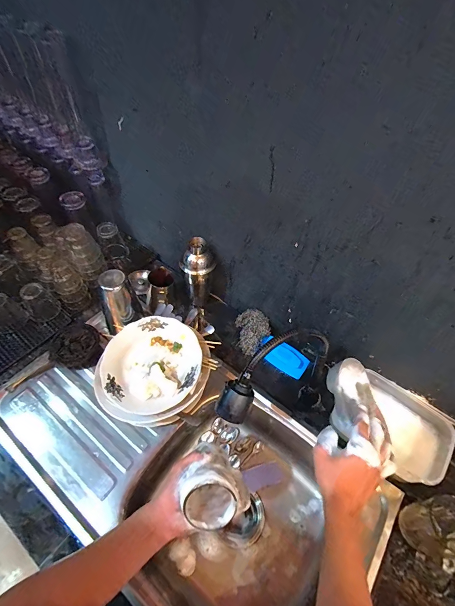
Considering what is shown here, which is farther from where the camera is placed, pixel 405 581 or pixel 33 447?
pixel 33 447

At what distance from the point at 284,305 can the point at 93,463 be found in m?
0.49

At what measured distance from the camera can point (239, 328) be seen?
742 mm

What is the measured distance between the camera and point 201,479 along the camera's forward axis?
442 millimetres

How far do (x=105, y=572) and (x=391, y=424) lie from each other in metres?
0.55

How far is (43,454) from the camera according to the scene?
57.2 centimetres

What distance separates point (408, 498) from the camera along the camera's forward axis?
1.819 feet

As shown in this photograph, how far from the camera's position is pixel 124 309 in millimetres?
686

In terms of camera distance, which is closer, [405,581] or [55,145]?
[405,581]

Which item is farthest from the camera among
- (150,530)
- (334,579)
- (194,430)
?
(194,430)

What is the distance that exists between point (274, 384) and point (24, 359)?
1.843 feet

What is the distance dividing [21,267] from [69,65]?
45.5 cm

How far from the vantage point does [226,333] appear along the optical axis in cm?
75.8

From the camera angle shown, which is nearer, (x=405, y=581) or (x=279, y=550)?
(x=405, y=581)

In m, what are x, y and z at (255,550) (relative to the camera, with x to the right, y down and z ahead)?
(0.055, 0.488, 0.597)

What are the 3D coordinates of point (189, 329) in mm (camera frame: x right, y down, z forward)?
(-74, 53, 594)

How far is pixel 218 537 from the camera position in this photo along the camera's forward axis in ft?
2.00

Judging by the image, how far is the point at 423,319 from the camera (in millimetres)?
483

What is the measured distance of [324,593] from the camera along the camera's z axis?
0.36 metres

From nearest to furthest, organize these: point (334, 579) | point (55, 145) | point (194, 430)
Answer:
point (334, 579) < point (194, 430) < point (55, 145)

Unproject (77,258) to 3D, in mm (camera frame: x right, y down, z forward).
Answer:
(-343, -102, 696)

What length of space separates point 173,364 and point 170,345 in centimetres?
4.0

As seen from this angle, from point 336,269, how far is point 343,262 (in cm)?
2.2
